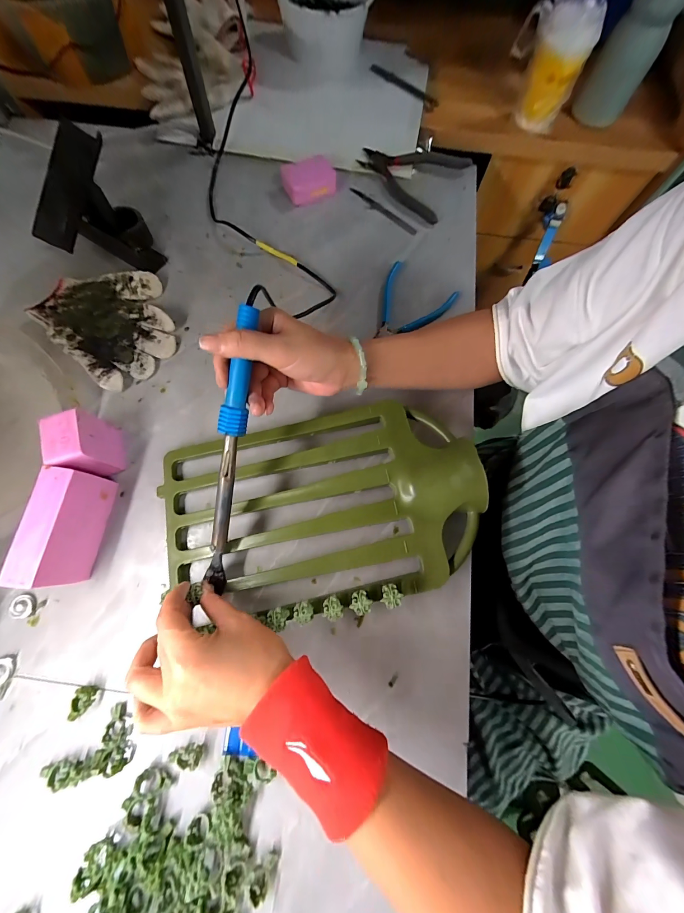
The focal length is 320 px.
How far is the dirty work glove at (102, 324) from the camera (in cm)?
42.3
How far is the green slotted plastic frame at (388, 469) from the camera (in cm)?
32.5
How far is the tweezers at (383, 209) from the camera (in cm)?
49.9
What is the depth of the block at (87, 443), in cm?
34.5
